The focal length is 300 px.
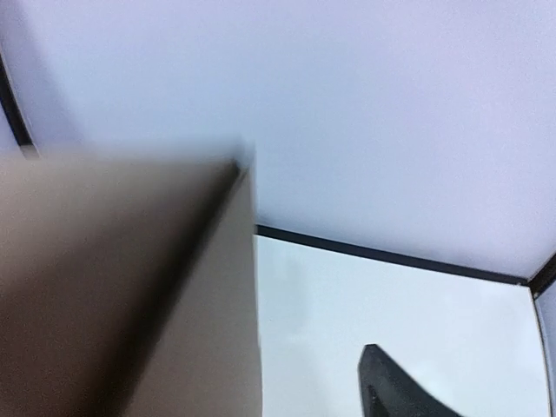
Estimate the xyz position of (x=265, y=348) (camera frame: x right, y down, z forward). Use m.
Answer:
(-0.006, 0.178, 0.351)

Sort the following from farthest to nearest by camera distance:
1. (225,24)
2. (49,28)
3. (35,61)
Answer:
(35,61) → (49,28) → (225,24)

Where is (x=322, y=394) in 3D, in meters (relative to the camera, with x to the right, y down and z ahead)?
(0.063, 0.222, 0.305)

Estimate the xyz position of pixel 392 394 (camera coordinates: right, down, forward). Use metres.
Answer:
(0.035, 0.054, 0.069)

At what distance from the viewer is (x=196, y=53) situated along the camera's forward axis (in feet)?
1.13

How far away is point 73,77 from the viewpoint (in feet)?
1.37

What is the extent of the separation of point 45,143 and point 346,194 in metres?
0.68

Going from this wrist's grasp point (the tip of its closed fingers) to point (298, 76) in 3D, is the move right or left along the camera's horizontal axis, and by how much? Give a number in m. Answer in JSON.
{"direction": "right", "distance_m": 0.034}

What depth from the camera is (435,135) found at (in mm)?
329

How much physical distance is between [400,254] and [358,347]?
0.20 metres

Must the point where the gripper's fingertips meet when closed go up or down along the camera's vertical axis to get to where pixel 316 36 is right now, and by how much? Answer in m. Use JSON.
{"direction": "up", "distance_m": 0.247}

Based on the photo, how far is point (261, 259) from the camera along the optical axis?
1.508 ft

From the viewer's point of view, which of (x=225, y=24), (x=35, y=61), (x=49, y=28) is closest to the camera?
(x=225, y=24)

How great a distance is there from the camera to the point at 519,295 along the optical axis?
0.39m

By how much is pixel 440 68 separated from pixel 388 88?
0.225 ft

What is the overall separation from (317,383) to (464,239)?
1.073 feet

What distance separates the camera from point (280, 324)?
378 mm

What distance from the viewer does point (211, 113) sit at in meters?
0.40

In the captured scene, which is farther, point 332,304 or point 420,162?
point 332,304

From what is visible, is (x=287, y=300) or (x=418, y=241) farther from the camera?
(x=418, y=241)

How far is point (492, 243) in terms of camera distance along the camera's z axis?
1.332 feet

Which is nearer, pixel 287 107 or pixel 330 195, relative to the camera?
pixel 287 107

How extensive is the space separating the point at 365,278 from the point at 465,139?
0.818 feet

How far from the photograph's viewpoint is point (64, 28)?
352 mm

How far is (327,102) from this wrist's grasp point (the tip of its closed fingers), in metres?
0.32

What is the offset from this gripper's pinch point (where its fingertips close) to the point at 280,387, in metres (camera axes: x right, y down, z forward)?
(0.011, 0.162, 0.220)

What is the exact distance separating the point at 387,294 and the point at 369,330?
0.07 m
